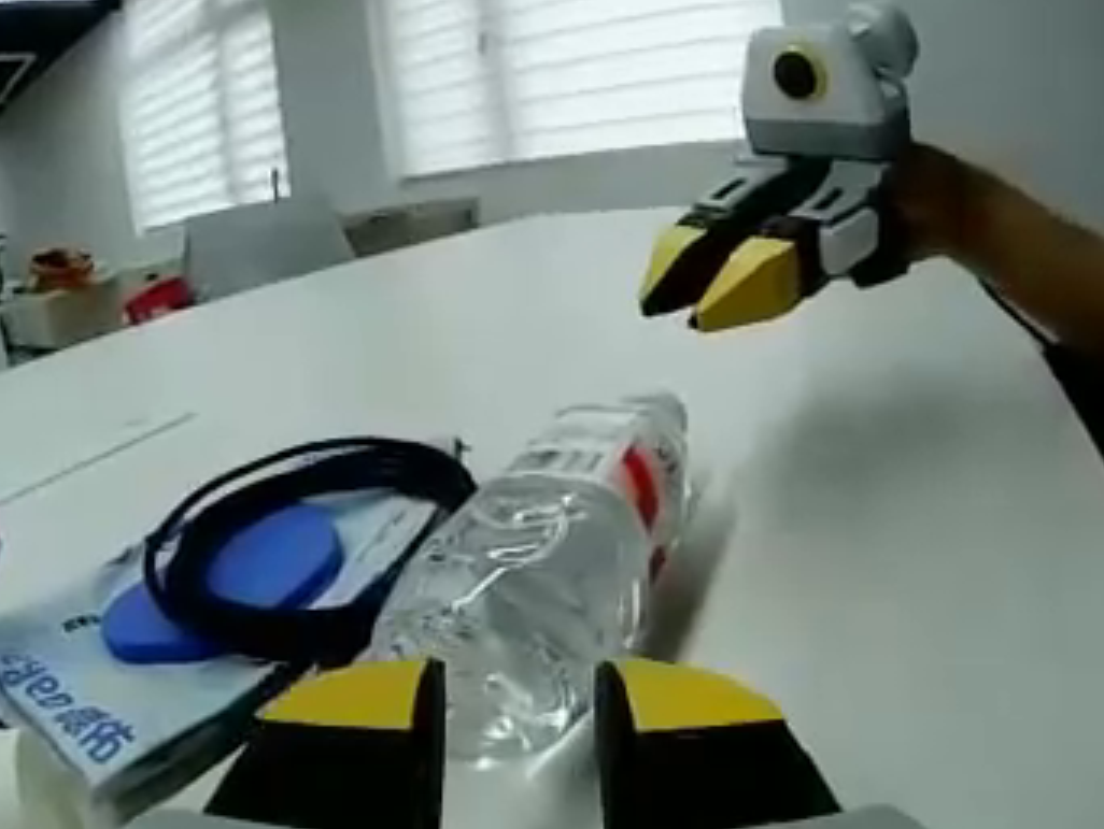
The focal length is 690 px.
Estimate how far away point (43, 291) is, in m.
2.52
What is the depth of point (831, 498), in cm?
25.5
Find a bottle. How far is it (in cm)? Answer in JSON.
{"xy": [524, 591], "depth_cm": 14.9}
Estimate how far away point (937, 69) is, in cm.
172.1
